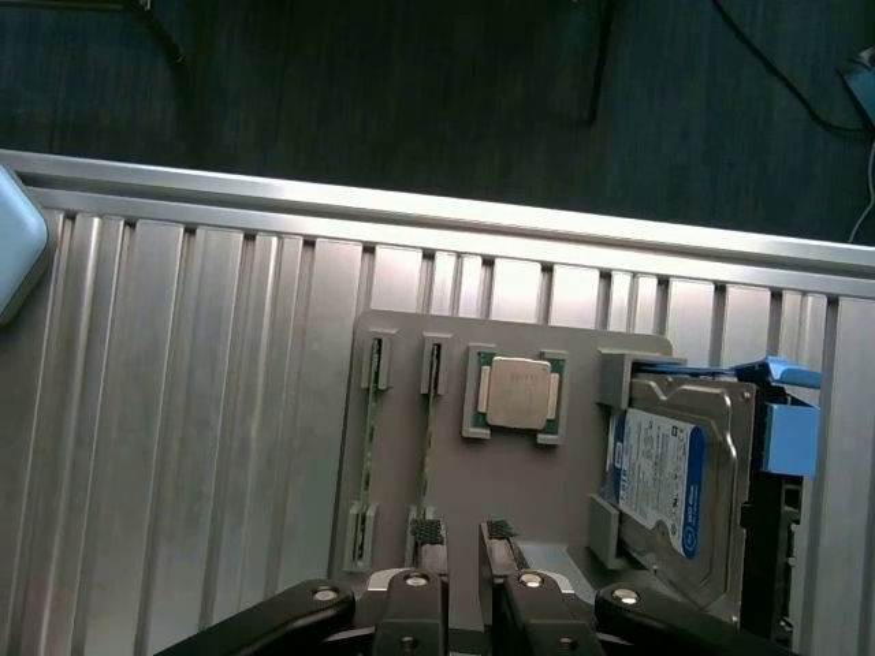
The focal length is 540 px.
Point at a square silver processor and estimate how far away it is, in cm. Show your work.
Position in the image: (517, 402)
Opposite edges: (517, 428), (521, 359)
Size in the image = sqrt((521 - 517)^2 + (428 - 359)^2) = 69 px
True size: about 4.3 cm
Depth = focal length * true size / size in the image = 540 * 4.3 / 69 = 33.7 cm
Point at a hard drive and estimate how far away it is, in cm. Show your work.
Position in the image: (678, 457)
Opposite edges: (670, 586), (686, 377)
Size in the image = sqrt((686 - 670)^2 + (586 - 377)^2) = 210 px
True size: about 9.8 cm
Depth = focal length * true size / size in the image = 540 * 9.8 / 210 = 25.2 cm
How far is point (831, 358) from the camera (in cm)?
36.8
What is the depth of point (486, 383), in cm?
33.7
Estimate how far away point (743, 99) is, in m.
1.279
